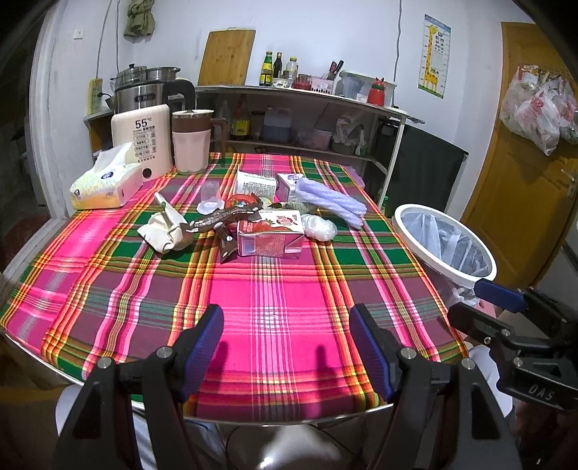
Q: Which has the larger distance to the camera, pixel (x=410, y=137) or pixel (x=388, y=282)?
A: pixel (x=410, y=137)
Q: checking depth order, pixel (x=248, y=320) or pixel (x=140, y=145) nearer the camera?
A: pixel (x=248, y=320)
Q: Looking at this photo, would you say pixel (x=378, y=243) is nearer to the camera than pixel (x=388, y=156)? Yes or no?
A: yes
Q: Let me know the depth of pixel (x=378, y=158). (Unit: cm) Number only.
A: 123.2
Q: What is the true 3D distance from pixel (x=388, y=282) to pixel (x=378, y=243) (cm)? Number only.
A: 7.9
